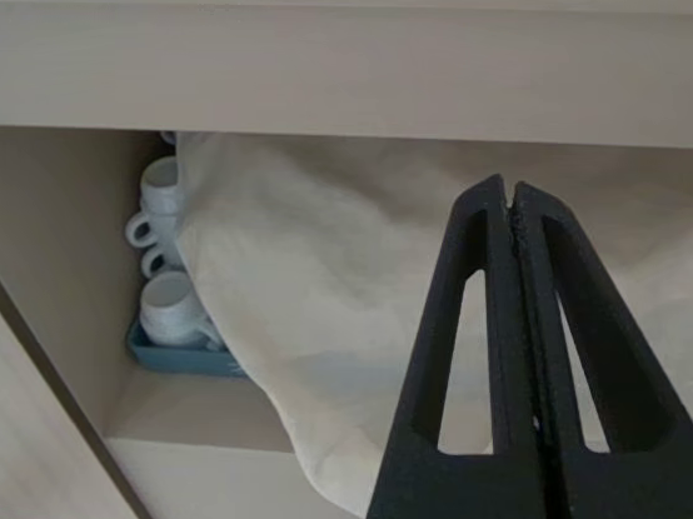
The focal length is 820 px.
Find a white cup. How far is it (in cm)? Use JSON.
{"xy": [173, 315], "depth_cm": 81.3}
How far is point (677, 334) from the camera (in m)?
0.695
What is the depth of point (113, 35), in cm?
45.4
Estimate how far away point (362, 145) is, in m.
0.781
